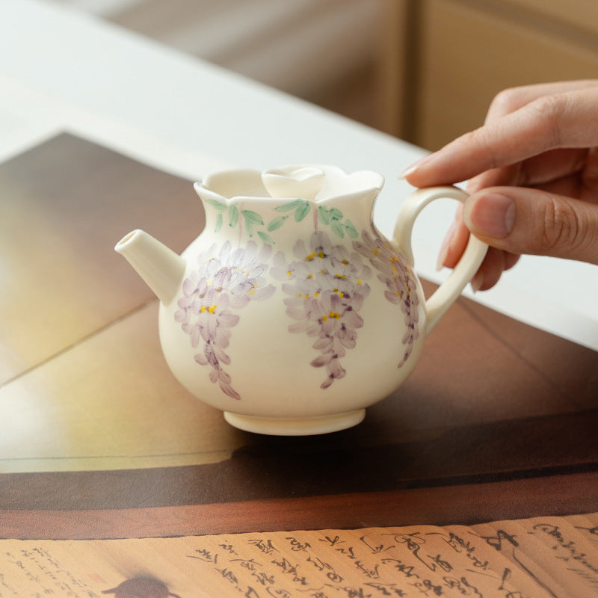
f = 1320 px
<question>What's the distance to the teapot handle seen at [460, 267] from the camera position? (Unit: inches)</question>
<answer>19.1 inches</answer>
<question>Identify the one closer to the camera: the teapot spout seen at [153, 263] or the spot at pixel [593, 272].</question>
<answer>the teapot spout seen at [153, 263]</answer>
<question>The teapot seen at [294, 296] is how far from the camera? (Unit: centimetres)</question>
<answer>43.1 centimetres</answer>
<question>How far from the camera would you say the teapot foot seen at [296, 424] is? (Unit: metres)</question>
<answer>0.457 metres</answer>
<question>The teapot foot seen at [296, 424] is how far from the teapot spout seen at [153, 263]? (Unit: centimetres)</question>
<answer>7.4 centimetres</answer>
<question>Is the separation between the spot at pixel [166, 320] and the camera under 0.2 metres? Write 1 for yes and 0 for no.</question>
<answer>0</answer>
